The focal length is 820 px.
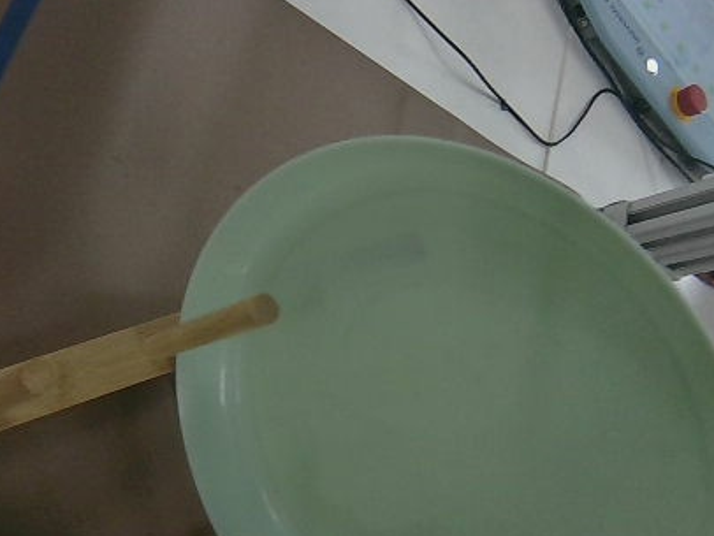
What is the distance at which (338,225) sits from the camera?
29.1 centimetres

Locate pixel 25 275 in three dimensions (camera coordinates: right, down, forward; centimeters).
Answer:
(-13.8, 0.3, 33.9)

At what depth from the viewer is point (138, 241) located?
0.37 m

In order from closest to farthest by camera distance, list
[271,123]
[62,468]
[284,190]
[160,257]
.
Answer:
1. [284,190]
2. [62,468]
3. [160,257]
4. [271,123]

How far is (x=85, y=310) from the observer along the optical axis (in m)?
0.35

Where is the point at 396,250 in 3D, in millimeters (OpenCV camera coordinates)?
(14, -6, 294)

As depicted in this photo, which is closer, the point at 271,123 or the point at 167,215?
the point at 167,215

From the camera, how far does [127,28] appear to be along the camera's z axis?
0.39 metres

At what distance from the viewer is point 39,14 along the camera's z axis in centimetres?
36.4

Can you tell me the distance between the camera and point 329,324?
29.9cm

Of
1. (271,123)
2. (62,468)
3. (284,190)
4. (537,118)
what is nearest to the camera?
(284,190)

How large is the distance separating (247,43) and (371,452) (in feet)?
0.77

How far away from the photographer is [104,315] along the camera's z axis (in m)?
0.35

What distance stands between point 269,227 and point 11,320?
12.4cm

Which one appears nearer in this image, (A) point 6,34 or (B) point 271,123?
(A) point 6,34

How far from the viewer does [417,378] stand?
0.971ft

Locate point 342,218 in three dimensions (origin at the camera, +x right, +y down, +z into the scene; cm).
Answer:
(-0.5, -1.8, 29.1)

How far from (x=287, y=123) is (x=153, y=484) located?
195 millimetres

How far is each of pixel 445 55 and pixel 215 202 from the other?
1.100 feet

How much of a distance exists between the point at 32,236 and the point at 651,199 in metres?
0.38

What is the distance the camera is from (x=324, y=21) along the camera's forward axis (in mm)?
601

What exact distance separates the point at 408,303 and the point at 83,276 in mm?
148

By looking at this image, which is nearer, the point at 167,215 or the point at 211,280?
the point at 211,280
